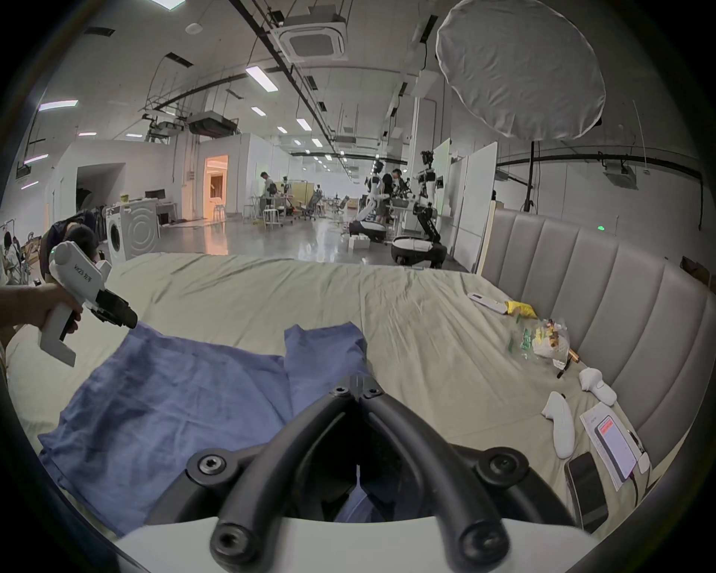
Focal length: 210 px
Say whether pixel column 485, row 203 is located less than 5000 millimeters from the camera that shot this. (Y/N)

Y

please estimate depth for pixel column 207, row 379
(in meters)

0.265 meters

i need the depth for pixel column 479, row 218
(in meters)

2.351 meters

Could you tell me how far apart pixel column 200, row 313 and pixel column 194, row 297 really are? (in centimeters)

10.2 centimeters

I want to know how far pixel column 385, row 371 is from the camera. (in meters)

0.355 meters

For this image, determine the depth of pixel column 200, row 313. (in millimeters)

436 millimeters

